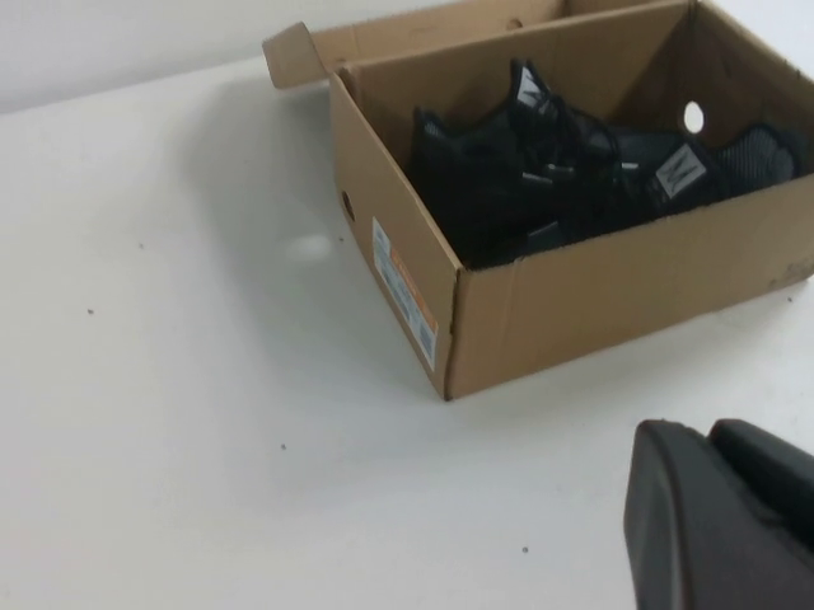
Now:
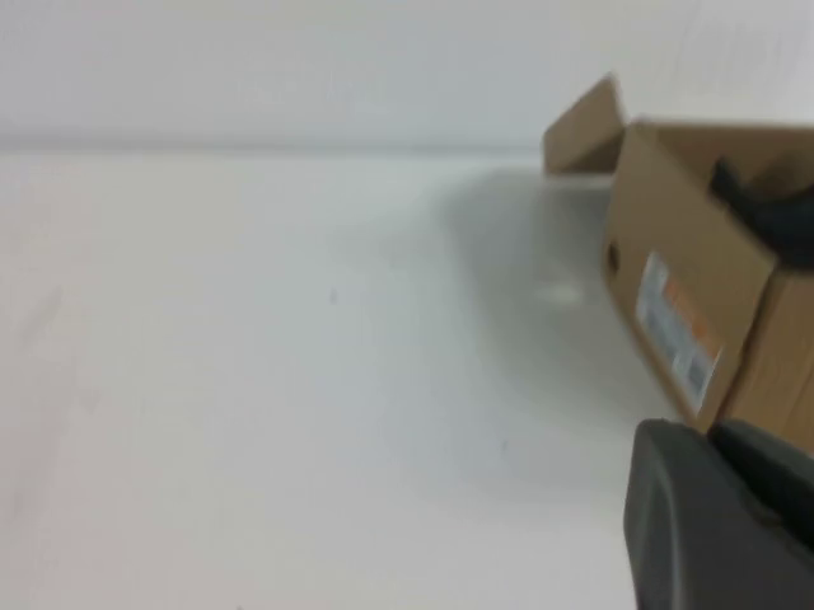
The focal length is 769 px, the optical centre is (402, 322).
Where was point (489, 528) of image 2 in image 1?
[273, 532]
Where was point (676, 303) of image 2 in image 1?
[400, 270]
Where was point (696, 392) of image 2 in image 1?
[428, 353]
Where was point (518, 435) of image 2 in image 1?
[287, 425]
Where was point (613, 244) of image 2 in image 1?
[344, 193]
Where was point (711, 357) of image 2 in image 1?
[432, 330]
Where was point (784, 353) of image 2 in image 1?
[483, 327]
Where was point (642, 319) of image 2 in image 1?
[380, 271]
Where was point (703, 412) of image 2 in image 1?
[435, 368]
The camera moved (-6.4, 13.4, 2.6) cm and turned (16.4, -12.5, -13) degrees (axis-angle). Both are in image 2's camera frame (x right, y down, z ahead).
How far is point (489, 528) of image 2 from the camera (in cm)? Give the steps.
Match in image 1: (273, 532)
Lens distortion: small
Corrected for the turn = (273, 532) rotated by (-16.4, 12.5, 13) degrees = (361, 767)
Disparity in y = 767 - 528 = 239 px
Pixels from centre = 767 - 322 = 445 px
Depth = (focal length * move down - pixels from centre * move ahead) / disparity = (769 * 13.4 - 445 * 2.6) / 239 = (10304.6 - 1157) / 239 = 9147.6 / 239 = 38.3 cm
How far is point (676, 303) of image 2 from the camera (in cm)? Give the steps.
Match in image 1: (400, 270)
Lens distortion: small
Corrected for the turn = (400, 270) rotated by (-16.4, 12.5, 13) degrees = (559, 514)
Disparity in y = 514 - 303 = 211 px
Pixels from centre = 514 - 322 = 192 px
Depth = (focal length * move down - pixels from centre * move ahead) / disparity = (769 * 13.4 - 192 * 2.6) / 211 = (10304.6 - 499.2) / 211 = 9805.4 / 211 = 46.5 cm
